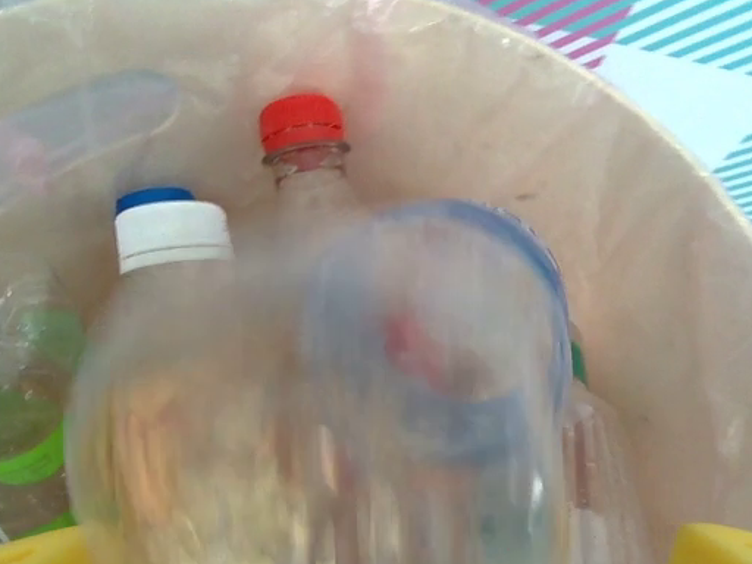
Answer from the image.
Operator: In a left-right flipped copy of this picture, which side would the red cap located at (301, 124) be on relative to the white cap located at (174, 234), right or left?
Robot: Left
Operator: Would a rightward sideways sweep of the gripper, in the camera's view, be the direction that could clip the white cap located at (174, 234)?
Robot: No
